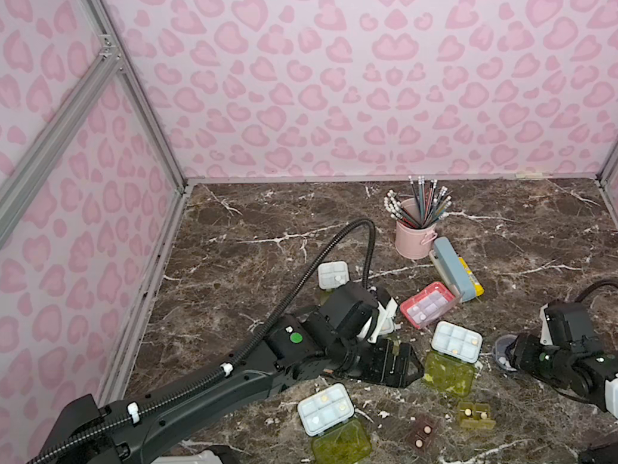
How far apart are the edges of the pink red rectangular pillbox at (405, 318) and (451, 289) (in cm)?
12.1
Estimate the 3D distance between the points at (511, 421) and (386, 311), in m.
0.347
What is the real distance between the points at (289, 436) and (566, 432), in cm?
51.0
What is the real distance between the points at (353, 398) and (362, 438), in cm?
7.1
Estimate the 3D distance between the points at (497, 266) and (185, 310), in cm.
71.8
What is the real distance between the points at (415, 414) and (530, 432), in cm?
21.2
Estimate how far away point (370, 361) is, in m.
0.669
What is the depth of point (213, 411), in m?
0.480
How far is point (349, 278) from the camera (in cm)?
102.4
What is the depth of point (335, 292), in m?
0.602
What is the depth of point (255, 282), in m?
1.033
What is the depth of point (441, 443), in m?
0.811
